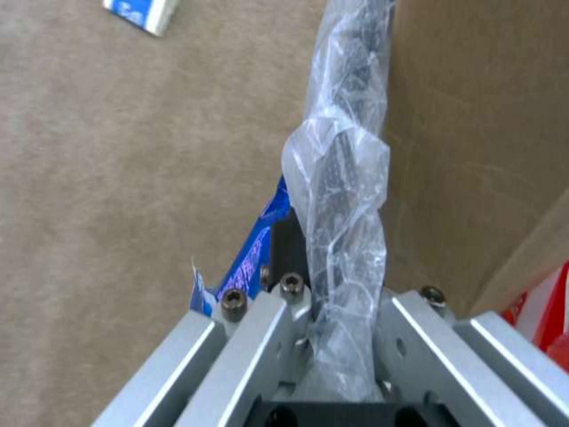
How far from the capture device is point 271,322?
79 millimetres

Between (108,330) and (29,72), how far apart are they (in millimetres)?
368

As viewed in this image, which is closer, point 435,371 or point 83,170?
point 435,371

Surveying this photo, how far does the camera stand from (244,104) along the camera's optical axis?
510mm

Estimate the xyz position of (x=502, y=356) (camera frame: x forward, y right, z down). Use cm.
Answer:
(7.2, 5.5, 2.7)

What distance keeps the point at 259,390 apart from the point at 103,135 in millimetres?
493

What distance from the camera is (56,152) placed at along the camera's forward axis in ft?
1.43

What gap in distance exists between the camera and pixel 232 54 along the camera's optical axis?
54.5 cm

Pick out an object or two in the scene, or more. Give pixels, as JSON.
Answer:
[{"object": "crinkly bag", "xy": [341, 196]}]

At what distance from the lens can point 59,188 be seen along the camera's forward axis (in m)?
0.42

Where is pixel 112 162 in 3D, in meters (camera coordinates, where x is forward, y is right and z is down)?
(0.444, -0.264, -0.062)

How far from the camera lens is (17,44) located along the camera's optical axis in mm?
492

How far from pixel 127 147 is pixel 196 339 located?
45.2 cm

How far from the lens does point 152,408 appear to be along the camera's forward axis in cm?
6.0

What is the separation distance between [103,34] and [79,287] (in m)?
0.35

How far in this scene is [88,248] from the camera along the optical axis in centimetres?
39.8

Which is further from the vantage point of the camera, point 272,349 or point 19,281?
point 19,281

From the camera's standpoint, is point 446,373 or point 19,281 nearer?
point 446,373
